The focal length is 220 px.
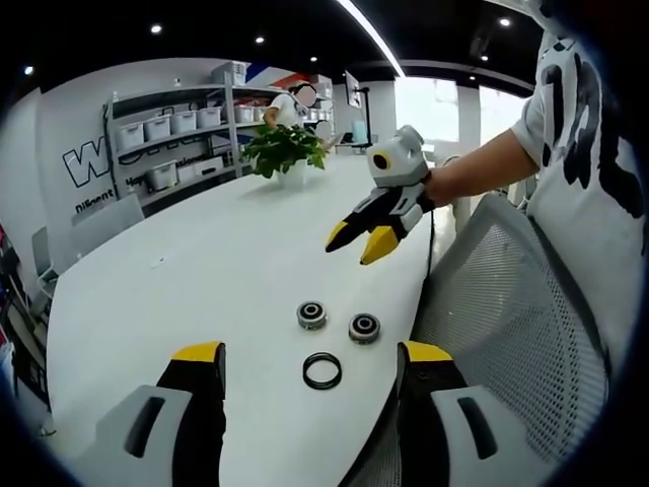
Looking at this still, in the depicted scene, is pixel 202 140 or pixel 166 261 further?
pixel 202 140

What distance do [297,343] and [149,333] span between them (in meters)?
0.268

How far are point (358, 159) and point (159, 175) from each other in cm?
203.5

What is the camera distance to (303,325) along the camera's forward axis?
280 mm

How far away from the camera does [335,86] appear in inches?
174.65

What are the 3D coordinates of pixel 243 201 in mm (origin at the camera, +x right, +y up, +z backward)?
(-314, 187, -829)

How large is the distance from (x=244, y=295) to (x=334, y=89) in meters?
5.846

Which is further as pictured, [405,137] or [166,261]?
[166,261]

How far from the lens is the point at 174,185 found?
194.7cm

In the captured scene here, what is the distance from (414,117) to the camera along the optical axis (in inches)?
163.44

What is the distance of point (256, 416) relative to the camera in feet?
0.569

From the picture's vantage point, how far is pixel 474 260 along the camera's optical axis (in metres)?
0.254

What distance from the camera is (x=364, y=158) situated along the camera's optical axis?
64.25 inches

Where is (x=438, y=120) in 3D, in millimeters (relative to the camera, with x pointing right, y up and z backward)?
(2803, 3015, -3900)

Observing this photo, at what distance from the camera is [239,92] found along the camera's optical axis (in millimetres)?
2279

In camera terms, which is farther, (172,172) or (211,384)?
(172,172)

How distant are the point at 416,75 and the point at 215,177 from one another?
199.71 inches

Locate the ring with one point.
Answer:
[322, 369]
